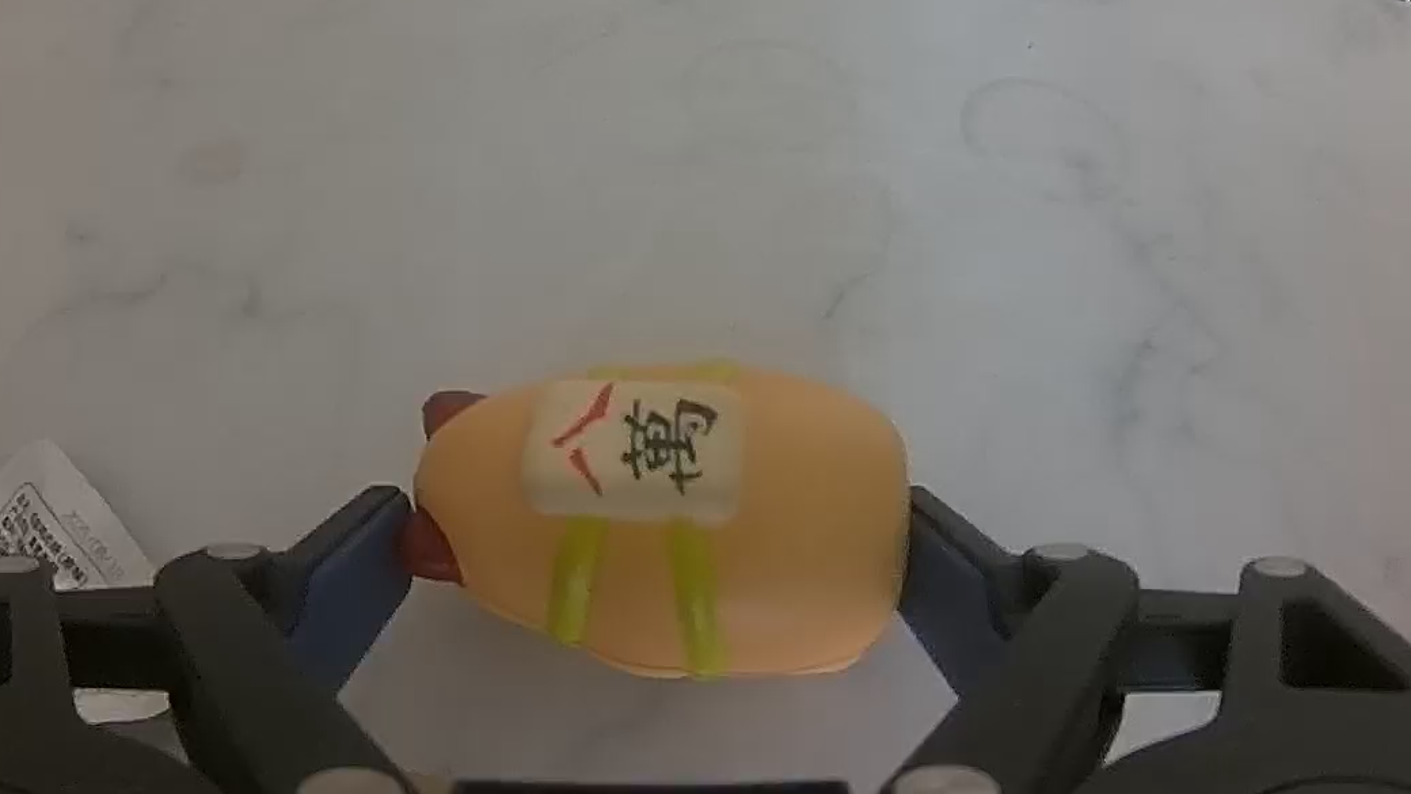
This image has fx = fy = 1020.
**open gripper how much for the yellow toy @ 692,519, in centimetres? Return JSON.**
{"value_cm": 4.0}

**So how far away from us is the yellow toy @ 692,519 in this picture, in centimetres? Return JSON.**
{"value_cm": 11.7}

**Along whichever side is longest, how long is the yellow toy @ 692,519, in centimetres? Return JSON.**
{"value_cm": 6.3}

